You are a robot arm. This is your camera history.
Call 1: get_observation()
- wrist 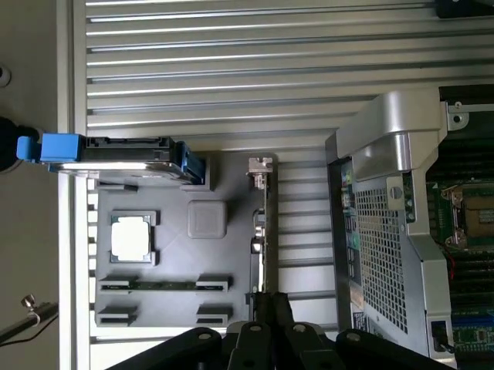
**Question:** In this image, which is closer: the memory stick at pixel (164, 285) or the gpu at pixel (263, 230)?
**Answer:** the gpu

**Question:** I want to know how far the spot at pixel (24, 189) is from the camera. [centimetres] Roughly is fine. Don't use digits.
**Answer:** one hundred twenty-six centimetres

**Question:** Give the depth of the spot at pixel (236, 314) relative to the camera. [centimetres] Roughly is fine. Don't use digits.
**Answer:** thirty-six centimetres

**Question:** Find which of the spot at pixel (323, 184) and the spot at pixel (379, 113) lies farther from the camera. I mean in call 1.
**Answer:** the spot at pixel (323, 184)

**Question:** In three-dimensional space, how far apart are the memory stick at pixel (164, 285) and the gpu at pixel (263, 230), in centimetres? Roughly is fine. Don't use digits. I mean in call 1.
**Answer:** fourteen centimetres

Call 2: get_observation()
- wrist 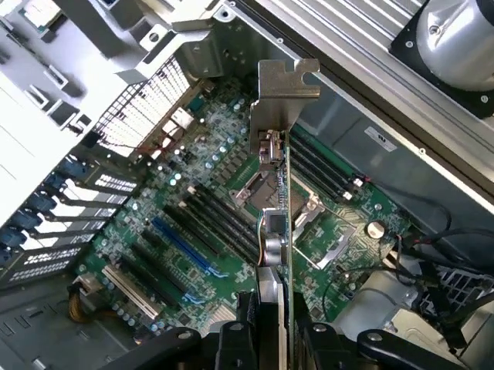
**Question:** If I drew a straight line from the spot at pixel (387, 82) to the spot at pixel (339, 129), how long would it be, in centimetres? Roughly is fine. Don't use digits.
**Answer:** sixteen centimetres

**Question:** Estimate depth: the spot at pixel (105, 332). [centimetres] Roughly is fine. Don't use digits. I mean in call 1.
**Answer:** thirty-six centimetres

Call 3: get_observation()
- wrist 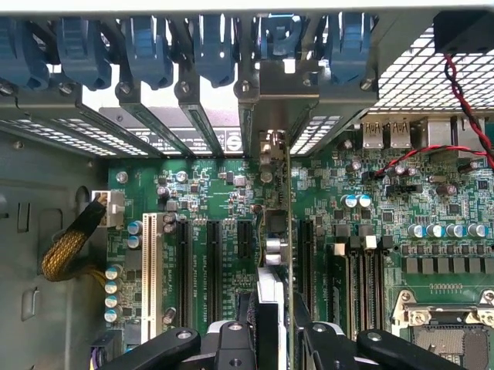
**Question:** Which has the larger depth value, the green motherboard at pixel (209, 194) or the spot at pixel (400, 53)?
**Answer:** the green motherboard at pixel (209, 194)

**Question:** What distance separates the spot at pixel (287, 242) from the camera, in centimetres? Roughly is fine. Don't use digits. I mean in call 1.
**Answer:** thirty-seven centimetres

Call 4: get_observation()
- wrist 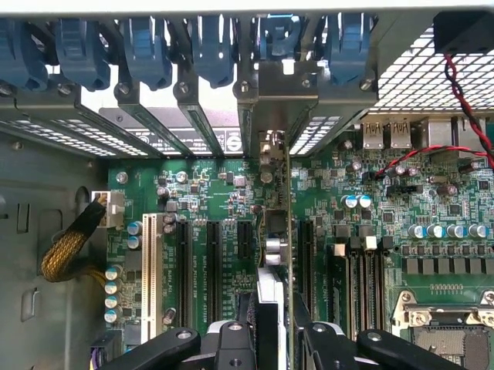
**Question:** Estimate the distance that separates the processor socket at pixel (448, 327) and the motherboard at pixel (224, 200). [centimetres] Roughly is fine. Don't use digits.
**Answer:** seventeen centimetres

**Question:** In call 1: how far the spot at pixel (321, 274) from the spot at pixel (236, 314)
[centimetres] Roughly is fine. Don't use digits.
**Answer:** eleven centimetres

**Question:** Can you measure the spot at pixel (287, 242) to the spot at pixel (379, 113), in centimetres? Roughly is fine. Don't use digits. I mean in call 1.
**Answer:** twenty centimetres

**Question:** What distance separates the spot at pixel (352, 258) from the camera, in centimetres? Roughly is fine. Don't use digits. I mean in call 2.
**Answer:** thirty-seven centimetres

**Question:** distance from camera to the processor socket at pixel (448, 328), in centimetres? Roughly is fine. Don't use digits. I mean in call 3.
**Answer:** twenty centimetres

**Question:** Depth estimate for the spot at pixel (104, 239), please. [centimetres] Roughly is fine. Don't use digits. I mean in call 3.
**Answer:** twenty-one centimetres

